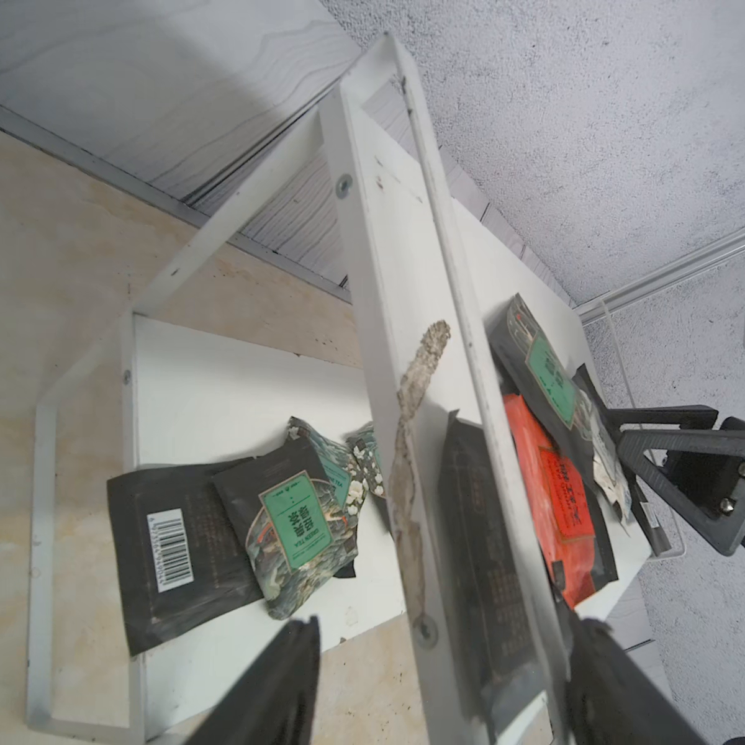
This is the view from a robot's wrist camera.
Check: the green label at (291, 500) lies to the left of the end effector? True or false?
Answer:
True
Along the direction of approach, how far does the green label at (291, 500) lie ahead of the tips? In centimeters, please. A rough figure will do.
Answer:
Roughly 14 centimeters ahead of the tips.
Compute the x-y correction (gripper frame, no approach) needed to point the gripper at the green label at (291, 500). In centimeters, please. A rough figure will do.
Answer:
You'd move 9 centimeters left and 8 centimeters down.
